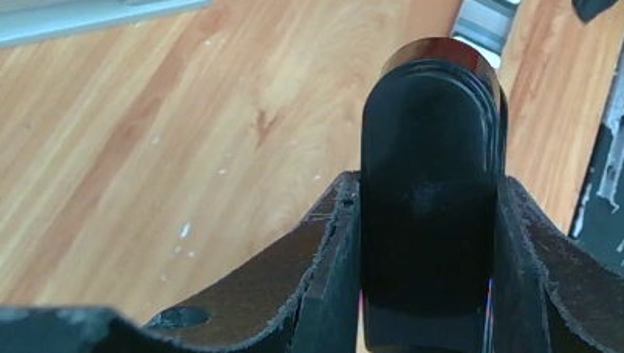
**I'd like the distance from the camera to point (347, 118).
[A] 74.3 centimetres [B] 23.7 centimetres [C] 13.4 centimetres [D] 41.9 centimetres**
[D]

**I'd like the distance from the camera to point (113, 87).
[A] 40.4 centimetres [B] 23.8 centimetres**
[A]

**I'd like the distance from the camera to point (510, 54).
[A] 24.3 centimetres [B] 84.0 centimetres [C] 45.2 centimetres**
[C]

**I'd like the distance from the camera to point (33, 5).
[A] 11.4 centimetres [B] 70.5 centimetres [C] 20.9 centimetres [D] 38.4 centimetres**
[D]

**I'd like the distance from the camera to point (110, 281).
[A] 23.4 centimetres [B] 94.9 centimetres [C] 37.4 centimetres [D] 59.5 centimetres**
[C]

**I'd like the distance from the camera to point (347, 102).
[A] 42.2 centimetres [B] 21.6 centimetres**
[A]

